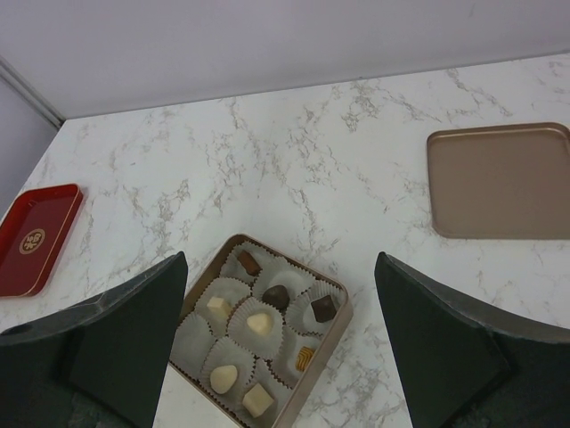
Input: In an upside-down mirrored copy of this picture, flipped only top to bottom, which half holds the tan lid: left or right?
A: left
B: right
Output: B: right
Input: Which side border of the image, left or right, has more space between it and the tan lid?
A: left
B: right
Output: A: left
